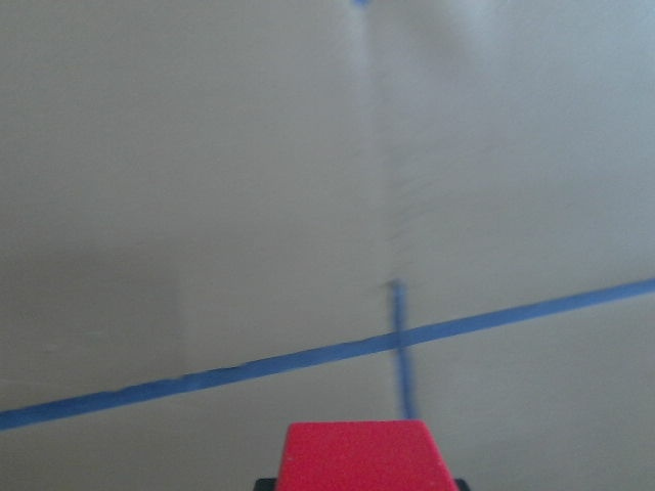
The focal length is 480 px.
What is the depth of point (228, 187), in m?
0.28
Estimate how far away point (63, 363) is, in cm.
25.4
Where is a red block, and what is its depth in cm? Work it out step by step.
Location: (353, 455)
Edges: (284, 455), (440, 455)
Apparent span = 440 - 284 = 156 px
Actual span ≈ 4.8 cm
Depth = focal length * actual span / apparent span = 480 * 4.8 / 156 = 14.8 cm
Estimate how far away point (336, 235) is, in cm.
29.5
